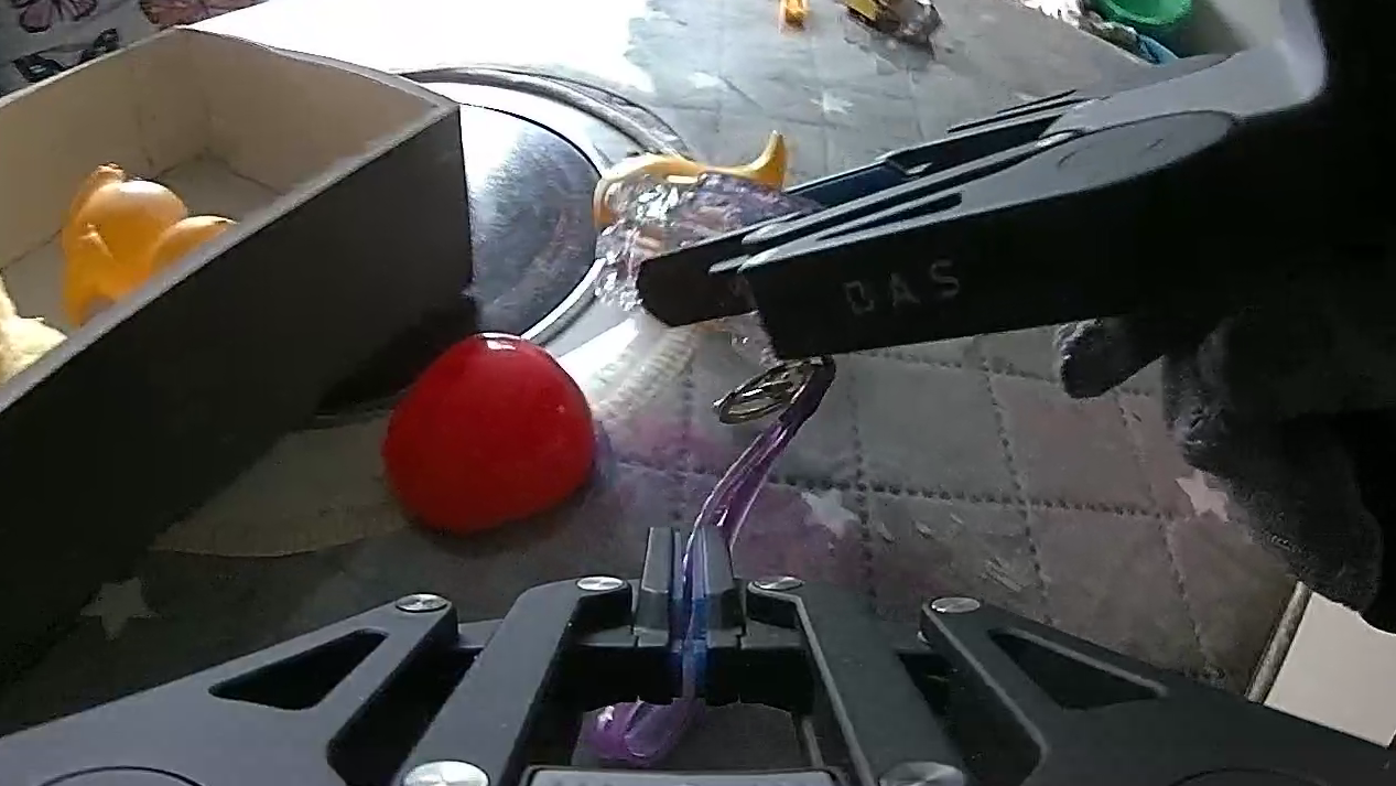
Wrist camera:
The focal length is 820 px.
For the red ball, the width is 2 inches.
